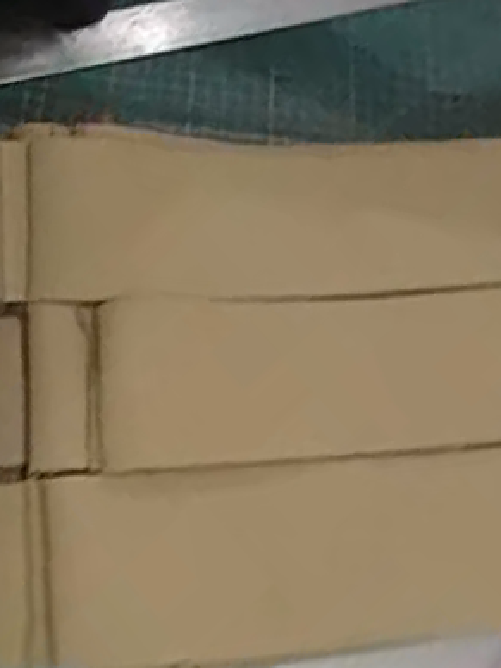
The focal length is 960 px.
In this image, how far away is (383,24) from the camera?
624 mm

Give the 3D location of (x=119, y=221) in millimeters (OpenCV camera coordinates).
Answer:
(-58, -50, 416)

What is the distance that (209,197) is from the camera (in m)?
0.438

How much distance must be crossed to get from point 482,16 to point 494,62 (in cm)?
3.5

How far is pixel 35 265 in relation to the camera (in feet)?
1.307

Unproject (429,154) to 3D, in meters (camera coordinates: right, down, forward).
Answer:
(0.088, -0.090, 0.483)

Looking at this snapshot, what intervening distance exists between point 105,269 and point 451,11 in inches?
14.02

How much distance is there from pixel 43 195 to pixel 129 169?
44 mm

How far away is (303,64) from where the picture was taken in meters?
0.601

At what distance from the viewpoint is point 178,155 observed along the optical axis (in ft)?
1.442

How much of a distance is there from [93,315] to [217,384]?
0.195 ft

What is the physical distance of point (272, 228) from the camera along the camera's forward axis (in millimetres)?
444

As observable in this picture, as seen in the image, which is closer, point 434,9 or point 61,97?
point 61,97

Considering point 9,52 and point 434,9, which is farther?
point 434,9

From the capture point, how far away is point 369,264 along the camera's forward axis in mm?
449

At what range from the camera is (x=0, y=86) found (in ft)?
1.821

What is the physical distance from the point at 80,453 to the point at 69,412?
0.018m

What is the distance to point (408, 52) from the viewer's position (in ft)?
2.041

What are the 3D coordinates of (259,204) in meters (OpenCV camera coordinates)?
(0.004, -0.061, 0.447)

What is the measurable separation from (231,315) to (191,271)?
0.026 meters
